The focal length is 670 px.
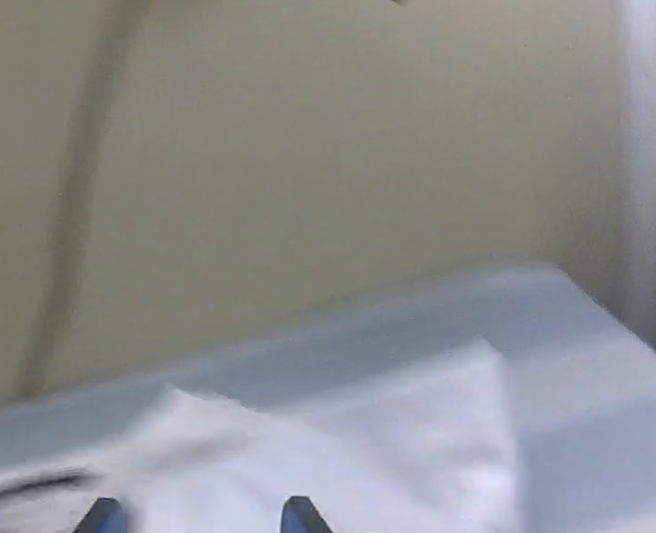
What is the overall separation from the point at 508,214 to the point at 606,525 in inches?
11.74

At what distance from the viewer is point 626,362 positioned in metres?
0.342

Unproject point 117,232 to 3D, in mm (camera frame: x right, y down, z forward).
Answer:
(-132, -24, 409)

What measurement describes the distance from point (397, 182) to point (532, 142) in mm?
117

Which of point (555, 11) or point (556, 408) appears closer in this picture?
point (556, 408)

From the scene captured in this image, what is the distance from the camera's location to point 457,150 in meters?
0.474

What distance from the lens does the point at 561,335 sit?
14.76 inches

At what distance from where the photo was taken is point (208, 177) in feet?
1.376

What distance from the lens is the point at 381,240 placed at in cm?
47.5

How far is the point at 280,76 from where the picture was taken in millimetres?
412

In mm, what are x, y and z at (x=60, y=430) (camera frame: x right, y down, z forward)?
(-149, 90, 344)

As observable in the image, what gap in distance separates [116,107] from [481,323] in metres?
0.254

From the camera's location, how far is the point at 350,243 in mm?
468

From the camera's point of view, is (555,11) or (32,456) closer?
(32,456)

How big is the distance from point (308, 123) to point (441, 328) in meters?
0.155

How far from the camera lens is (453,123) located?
18.33 inches

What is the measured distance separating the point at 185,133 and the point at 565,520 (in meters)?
0.303

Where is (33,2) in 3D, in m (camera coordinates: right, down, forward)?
(-0.159, -0.159, 0.336)

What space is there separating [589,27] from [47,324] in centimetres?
45.0

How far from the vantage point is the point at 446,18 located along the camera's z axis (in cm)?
43.6

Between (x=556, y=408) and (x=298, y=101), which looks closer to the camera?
(x=556, y=408)
